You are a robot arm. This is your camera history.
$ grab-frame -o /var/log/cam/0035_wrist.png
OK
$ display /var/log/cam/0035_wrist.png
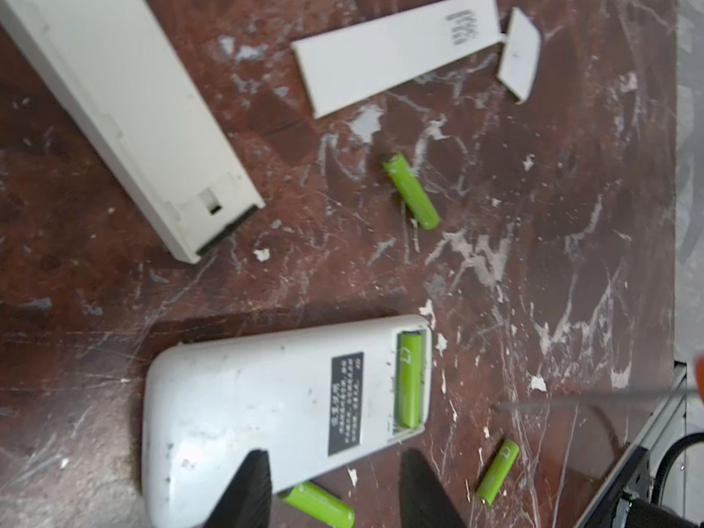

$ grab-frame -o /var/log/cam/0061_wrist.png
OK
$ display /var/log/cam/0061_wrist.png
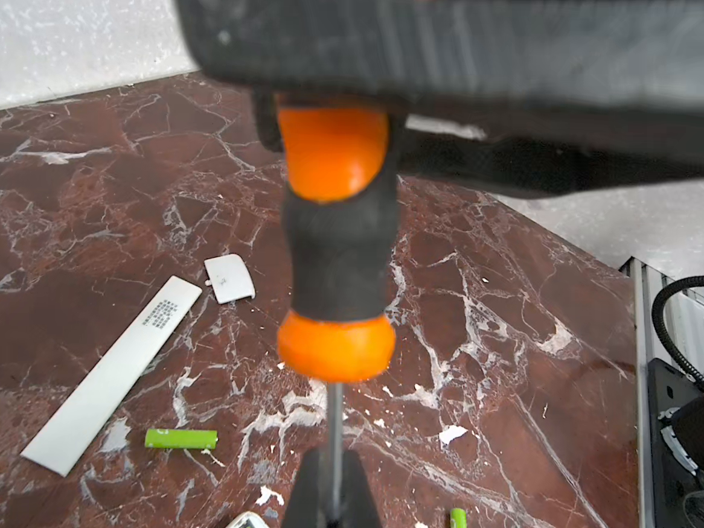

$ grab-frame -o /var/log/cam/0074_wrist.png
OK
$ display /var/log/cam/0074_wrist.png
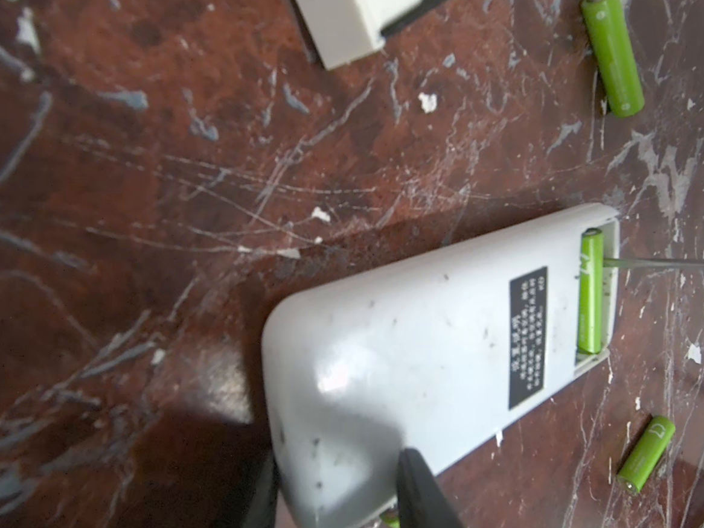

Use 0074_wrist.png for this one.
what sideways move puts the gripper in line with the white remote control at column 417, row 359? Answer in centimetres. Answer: right 2.0 centimeters
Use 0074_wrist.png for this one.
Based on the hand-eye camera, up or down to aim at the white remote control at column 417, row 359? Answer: up
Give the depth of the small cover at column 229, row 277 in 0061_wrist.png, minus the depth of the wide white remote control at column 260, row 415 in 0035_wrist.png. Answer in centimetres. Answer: 22.1 centimeters
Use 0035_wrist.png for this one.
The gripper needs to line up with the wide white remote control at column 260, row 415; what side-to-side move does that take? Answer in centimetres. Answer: left 2.6 centimeters
